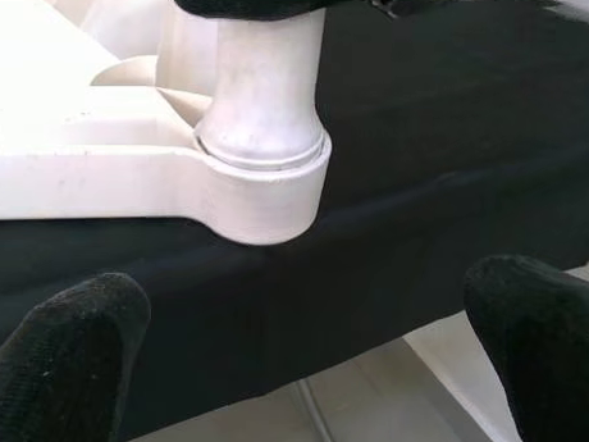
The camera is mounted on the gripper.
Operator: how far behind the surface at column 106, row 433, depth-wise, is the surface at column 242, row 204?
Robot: Approximately 13.2 cm.
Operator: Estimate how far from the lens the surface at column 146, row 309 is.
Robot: Approximately 9.6 cm.
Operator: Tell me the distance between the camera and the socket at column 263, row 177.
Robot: Approximately 19.8 cm.
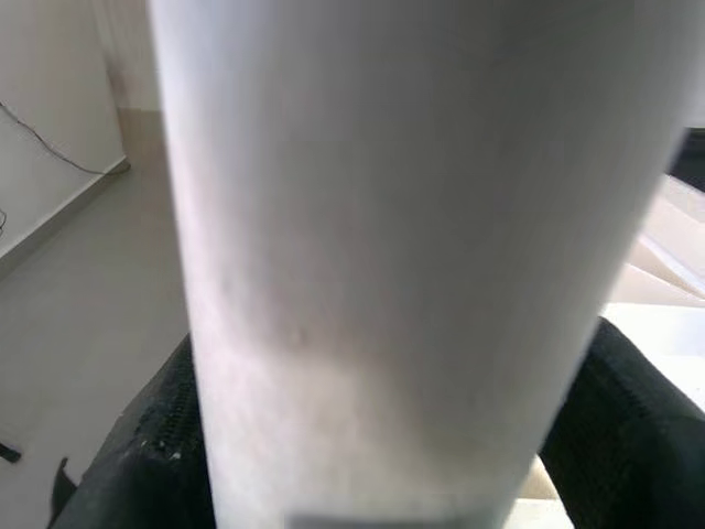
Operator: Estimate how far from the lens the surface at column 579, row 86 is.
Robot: Approximately 5.0 cm.
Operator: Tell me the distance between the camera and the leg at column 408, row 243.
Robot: Approximately 5.0 cm.
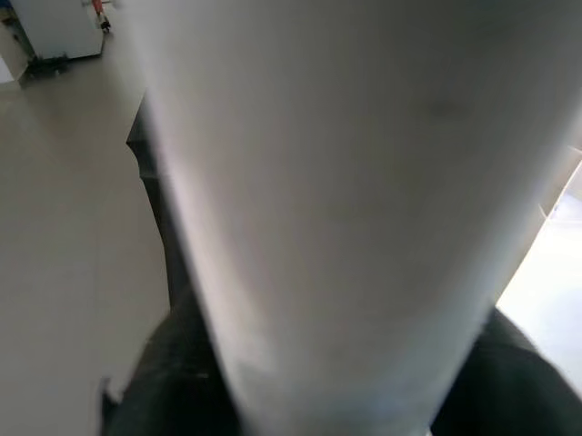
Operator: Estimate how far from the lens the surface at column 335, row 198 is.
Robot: Approximately 5.2 cm.
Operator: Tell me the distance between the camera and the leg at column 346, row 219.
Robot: Approximately 5.3 cm.
